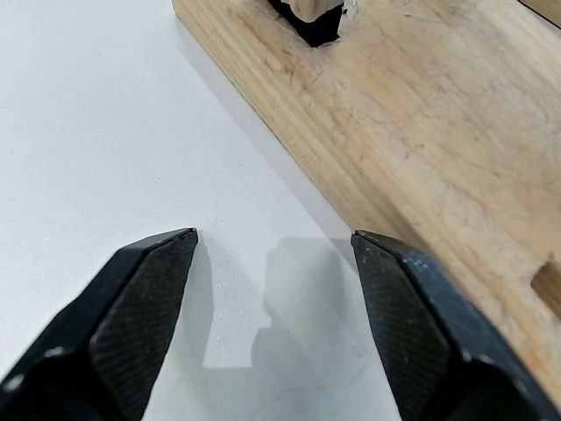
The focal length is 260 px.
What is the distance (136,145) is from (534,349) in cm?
15.7

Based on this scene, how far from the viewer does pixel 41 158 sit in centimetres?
10.8

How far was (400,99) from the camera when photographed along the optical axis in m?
0.105

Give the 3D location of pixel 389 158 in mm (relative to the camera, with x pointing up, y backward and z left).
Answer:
(23, -95, -39)

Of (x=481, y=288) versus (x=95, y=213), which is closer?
(x=481, y=288)

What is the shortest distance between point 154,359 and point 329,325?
0.199 feet

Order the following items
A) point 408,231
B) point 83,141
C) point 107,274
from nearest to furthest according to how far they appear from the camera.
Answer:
point 107,274
point 408,231
point 83,141

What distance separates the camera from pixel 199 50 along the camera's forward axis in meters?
0.135

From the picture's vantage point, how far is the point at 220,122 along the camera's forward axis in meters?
0.124

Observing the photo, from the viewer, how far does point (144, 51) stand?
0.427ft

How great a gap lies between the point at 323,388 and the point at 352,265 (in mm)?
47

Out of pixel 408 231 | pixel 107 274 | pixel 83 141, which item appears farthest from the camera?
pixel 83 141

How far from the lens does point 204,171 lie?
0.377 ft

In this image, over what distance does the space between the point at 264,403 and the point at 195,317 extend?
0.123 feet

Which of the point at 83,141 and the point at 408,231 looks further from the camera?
the point at 83,141

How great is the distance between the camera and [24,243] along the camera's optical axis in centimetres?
9.8

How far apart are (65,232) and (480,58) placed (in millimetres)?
191

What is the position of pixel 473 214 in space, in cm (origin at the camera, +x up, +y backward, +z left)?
(0.3, -9.1, -6.6)

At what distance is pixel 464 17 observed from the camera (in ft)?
0.418

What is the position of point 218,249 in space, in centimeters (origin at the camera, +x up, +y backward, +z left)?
(-1.0, -10.5, 2.4)

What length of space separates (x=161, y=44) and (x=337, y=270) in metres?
0.139

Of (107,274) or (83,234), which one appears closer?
(107,274)

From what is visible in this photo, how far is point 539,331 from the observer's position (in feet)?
0.261
